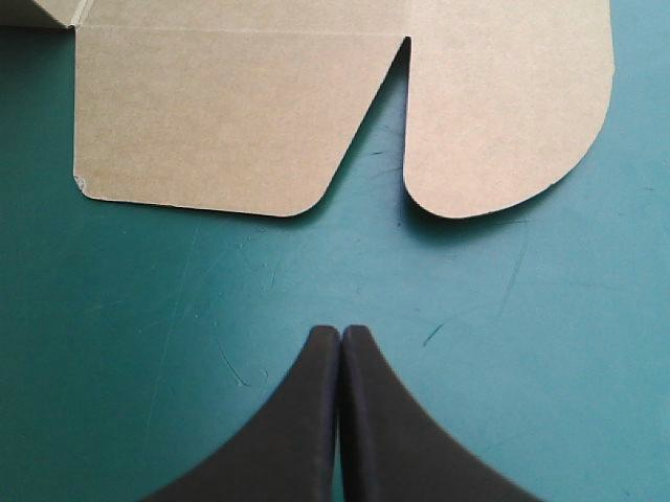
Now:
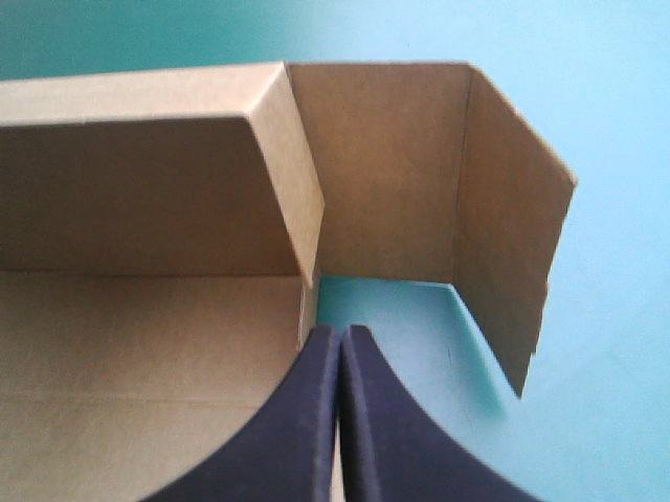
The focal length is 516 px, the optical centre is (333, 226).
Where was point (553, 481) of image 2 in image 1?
[654, 153]
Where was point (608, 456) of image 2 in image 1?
out of view
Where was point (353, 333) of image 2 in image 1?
on the gripper
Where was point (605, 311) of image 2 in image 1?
out of view
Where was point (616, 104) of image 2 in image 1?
out of view
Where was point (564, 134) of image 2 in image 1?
out of view
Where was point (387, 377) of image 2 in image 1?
on the gripper
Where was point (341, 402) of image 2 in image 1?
on the gripper
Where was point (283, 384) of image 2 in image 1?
on the gripper
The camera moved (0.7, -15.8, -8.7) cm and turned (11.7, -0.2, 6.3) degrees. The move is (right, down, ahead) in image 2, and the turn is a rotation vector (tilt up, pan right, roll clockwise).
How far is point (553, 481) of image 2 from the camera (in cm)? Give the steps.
Same point in image 1: (654, 153)
Lens distortion: small
Corrected for the turn = (654, 153) rotated by (-11.7, 0.2, -6.3) degrees = (648, 224)
Shift in y = 224 − 481 = -257 px
Pixels from centre = 224 − 226 = -2 px
Depth = (focal length × move down − pixels from centre × move ahead) ÷ shift = (516 × (-15.8) − (-2) × (-8.7)) ÷ (-257) = (-8152.8 − 17.4) ÷ (-257) = -8170.2 ÷ (-257) = 31.8 cm
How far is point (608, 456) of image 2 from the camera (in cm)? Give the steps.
Same point in image 1: out of view, so can't triangulate
Depth by eye ≈ 32.5 cm
